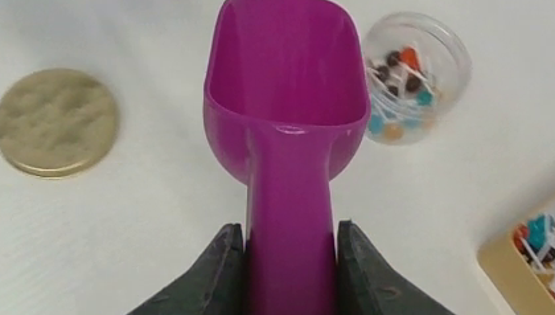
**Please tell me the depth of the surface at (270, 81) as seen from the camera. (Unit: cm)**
19.7 cm.

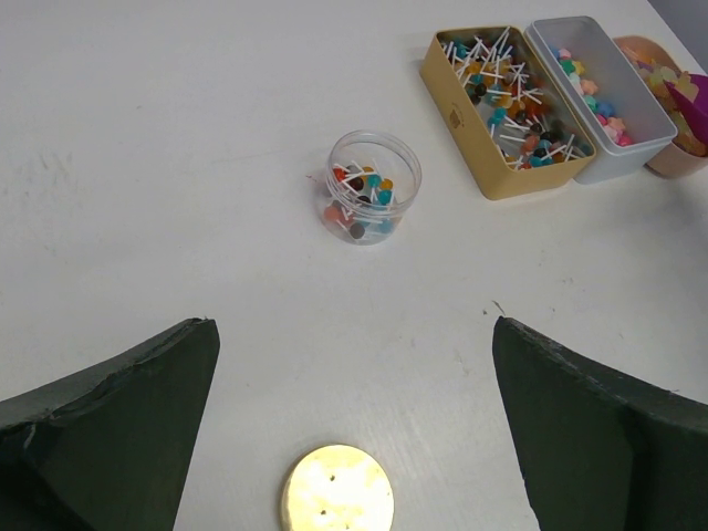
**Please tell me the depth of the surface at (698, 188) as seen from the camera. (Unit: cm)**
57.0 cm.

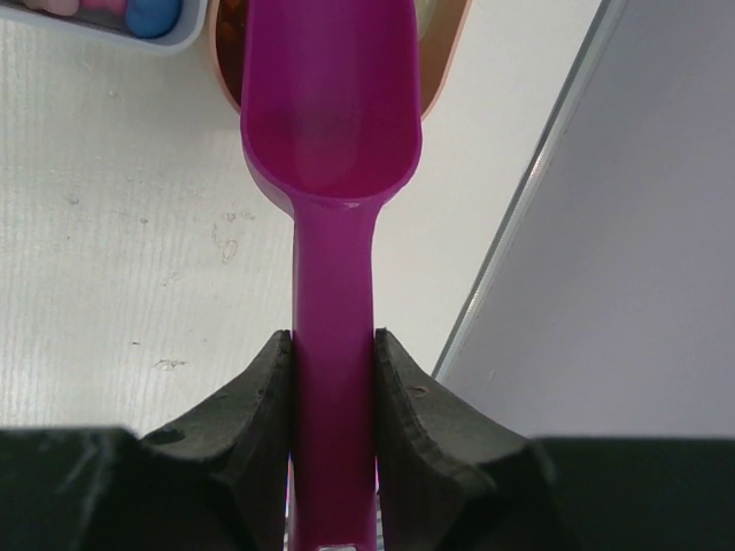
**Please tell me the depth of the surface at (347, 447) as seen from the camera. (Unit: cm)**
12.2 cm.

